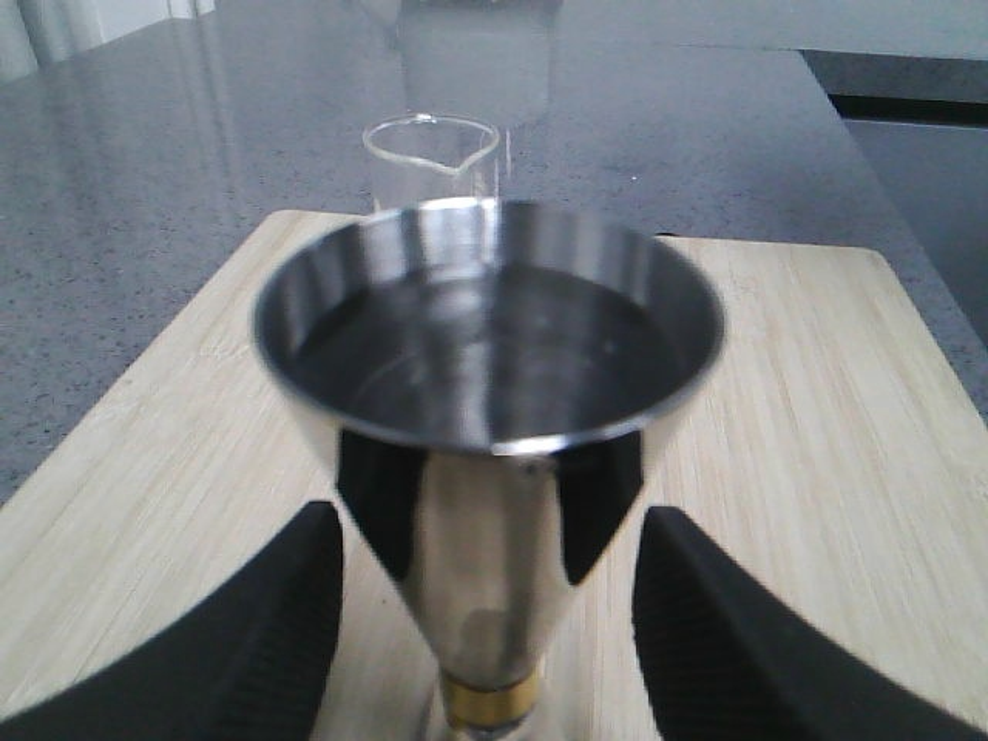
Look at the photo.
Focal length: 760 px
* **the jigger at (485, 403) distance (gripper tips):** 3.6 cm
